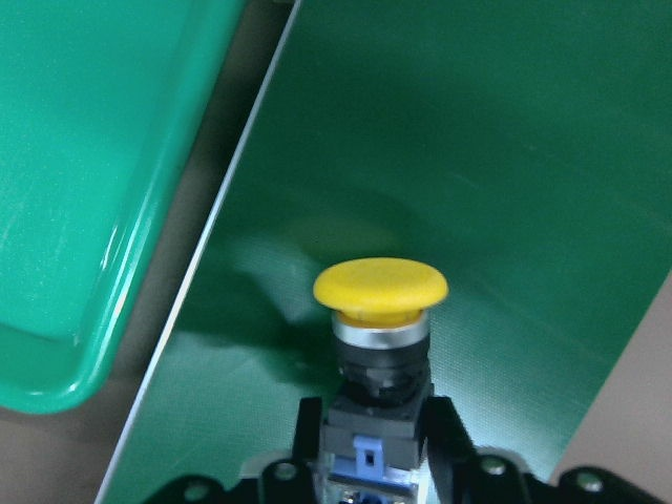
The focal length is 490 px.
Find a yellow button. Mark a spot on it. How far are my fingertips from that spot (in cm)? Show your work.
Where the fingertips would meet: pixel (374, 431), depth ≈ 16.0 cm
Yellow button: pixel (374, 291), depth ≈ 13.3 cm
Forward = object depth - fingertip depth = 13.3 - 16.0 = -2.7 cm
Right of the fingertips ≈ -0.2 cm
Down from the fingertips ≈ -4.8 cm
Total distance = sqrt(forward^2 + right^2 + down^2) = sqrt((-2.7)^2 + (-0.2)^2 + (-4.8)^2) = 5.5 cm
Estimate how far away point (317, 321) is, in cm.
15.8
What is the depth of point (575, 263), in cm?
16.4
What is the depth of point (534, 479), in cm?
11.4
